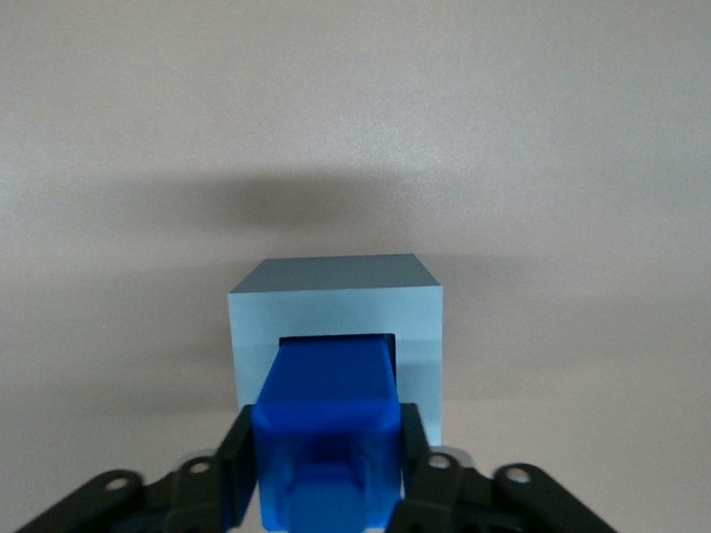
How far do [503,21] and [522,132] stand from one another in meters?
0.060

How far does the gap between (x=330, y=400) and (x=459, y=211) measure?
15.3 cm

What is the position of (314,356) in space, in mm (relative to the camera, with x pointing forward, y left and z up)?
(168, 18, -35)

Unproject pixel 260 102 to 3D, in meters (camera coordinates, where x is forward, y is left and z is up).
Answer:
(0.236, 0.055, 0.091)

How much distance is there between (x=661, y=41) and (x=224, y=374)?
1.046 ft

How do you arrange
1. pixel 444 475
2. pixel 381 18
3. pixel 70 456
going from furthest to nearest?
pixel 70 456 → pixel 381 18 → pixel 444 475

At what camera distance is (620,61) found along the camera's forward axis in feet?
0.779

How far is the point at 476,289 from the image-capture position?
0.260 meters

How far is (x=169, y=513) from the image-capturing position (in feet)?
0.272

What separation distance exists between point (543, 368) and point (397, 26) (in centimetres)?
22.2

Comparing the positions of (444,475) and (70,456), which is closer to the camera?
(444,475)

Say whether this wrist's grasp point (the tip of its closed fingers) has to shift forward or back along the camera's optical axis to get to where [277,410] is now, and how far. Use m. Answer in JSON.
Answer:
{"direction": "back", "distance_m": 0.024}

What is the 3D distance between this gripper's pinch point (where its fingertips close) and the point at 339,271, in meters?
0.078

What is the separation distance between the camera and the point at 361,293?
7.01 inches

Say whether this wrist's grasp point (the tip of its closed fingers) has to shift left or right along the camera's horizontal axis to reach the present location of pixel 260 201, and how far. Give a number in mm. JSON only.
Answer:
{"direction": "left", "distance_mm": 48}

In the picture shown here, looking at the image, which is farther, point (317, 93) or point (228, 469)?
point (317, 93)

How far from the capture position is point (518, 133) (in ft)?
0.798

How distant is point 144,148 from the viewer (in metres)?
0.239

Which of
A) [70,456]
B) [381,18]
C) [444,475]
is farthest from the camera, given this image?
[70,456]

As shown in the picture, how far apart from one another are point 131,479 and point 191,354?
0.551 feet

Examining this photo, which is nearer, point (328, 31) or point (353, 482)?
point (353, 482)

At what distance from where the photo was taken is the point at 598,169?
0.815ft

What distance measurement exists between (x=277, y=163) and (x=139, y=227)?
89 millimetres

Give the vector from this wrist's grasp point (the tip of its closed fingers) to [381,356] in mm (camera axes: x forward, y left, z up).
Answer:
(12, -18, 18)

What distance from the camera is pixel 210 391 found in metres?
0.268

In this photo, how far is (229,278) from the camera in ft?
0.835

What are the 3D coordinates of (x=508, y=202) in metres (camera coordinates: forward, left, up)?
(0.251, -0.087, 0.038)
